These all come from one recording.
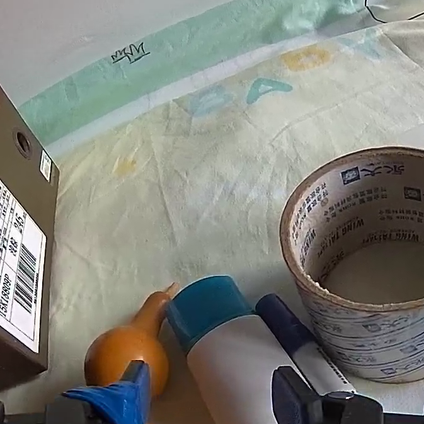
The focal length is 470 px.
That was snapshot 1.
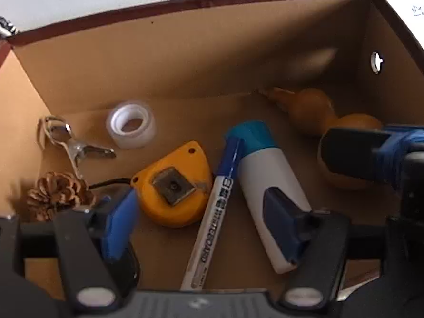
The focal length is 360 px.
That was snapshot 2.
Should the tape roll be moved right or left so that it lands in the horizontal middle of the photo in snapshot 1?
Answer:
left
